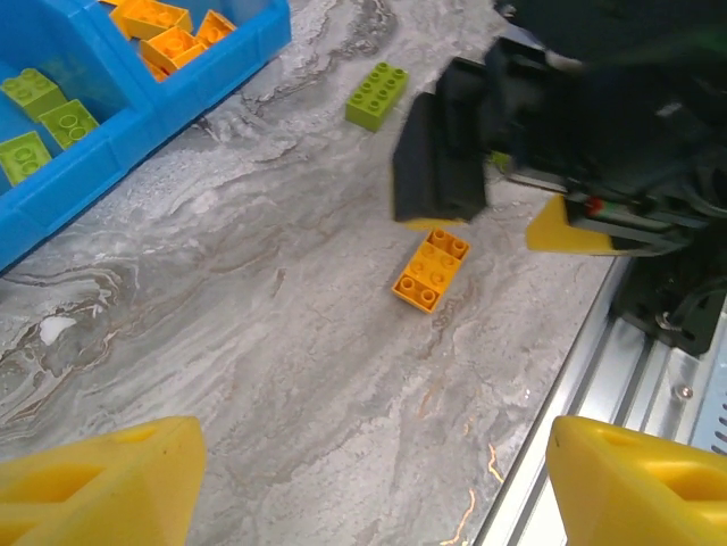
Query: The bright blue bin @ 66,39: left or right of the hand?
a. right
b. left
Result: b
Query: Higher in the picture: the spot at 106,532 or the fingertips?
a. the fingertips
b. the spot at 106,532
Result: a
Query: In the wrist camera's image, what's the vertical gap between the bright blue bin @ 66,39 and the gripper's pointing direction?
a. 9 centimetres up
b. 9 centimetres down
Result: a
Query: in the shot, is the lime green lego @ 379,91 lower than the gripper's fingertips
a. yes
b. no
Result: b
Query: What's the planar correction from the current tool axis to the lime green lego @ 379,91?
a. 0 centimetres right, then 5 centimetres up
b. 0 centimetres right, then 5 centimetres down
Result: a
